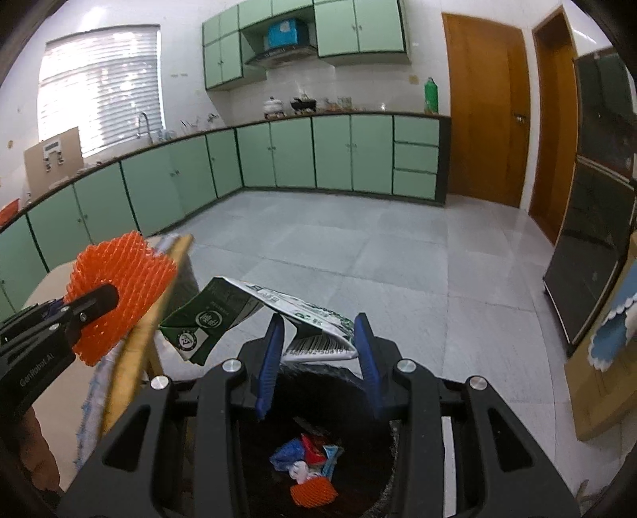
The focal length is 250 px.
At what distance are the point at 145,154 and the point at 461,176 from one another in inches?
112.18

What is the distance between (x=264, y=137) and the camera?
7.103ft

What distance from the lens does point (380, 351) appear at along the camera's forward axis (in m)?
0.09

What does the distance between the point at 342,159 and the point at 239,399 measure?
7.010 feet

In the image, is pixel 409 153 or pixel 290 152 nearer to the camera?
pixel 409 153

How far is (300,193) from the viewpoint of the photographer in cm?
231.1

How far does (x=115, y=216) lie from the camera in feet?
4.34

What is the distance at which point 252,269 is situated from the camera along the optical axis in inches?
48.93

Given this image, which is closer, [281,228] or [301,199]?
[281,228]

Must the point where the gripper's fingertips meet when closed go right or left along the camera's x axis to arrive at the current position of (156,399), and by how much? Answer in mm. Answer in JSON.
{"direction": "left", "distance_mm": 53}

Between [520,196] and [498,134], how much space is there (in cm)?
67.5

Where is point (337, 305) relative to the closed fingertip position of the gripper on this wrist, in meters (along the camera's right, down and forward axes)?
(0.064, 0.142, 0.847)

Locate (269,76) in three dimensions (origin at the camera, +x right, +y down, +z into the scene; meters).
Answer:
(-0.613, -2.172, 2.234)

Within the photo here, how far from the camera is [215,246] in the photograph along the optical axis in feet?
4.95

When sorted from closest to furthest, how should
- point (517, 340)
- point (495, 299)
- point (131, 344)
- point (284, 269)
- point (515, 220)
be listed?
point (131, 344), point (517, 340), point (495, 299), point (284, 269), point (515, 220)

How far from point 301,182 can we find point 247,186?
2.347 feet

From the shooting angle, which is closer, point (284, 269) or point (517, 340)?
point (517, 340)

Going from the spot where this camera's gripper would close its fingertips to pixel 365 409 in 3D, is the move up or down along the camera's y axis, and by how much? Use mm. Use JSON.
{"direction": "down", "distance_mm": 220}

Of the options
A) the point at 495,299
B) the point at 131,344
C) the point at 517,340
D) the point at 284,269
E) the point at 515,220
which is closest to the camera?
the point at 131,344

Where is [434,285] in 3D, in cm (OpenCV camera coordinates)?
(51.3, 11.4, 102.3)

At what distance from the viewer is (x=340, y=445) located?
434 millimetres

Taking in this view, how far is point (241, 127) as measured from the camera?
2196mm

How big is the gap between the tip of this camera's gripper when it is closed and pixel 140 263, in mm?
164

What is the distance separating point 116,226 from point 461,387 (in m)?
2.07

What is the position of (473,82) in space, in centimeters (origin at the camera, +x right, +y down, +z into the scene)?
(143.6, -167.2, 148.4)

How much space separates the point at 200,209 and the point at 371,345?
2507 mm

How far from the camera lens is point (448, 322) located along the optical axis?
0.83 m
